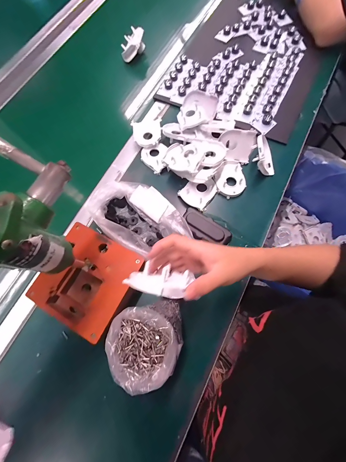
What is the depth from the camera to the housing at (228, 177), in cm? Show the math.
Opposite edges: (230, 161), (230, 198)
Real size parallel to the image plane ≈ 8.3 cm
Size in pixels = 198 − 161 = 37 px
Focal length ≈ 200 px
Depth = focal length × real size ÷ size in pixels = 200 × 8.3 ÷ 37 = 44.9 cm
